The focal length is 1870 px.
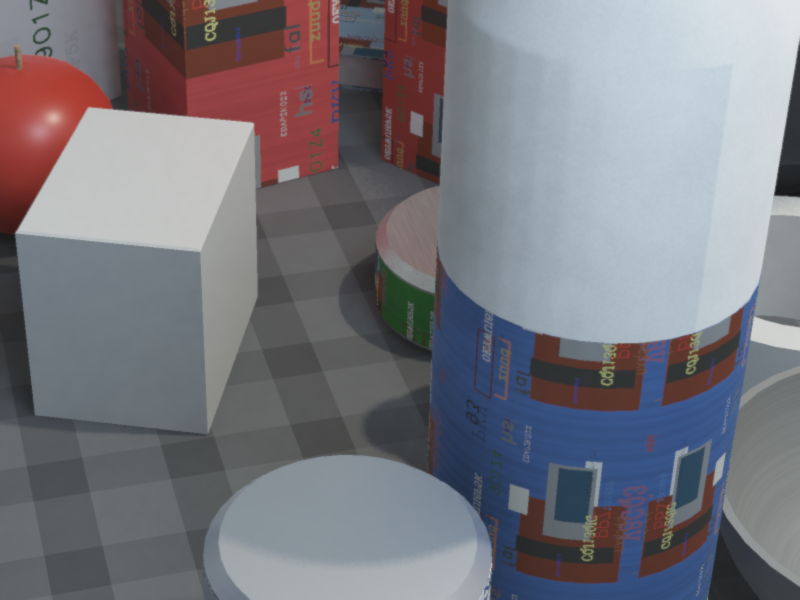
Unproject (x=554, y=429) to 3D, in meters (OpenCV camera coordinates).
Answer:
(0.041, 0.034, 0.492)

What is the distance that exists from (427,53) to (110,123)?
0.519ft

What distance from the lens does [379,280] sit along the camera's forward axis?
736 mm

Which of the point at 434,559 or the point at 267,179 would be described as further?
the point at 267,179

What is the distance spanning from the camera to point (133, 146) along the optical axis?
0.694 metres

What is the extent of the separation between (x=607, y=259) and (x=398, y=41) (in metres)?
0.368

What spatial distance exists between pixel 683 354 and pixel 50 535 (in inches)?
10.10

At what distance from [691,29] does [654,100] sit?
18 mm

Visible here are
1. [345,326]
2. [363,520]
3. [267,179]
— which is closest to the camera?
[363,520]

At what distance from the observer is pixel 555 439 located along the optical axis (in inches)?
19.45

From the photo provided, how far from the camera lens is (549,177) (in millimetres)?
451

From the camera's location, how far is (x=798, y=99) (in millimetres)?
884

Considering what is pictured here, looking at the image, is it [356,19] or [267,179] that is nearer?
[267,179]

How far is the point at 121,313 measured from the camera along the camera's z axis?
2.159 feet

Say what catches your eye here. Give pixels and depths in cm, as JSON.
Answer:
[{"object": "box", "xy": [140, 269], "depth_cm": 64.6}]

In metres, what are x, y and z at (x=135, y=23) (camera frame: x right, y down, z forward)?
(-0.115, -0.120, 0.816)

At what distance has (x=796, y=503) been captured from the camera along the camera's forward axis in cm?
64.2

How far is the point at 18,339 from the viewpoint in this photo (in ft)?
2.395
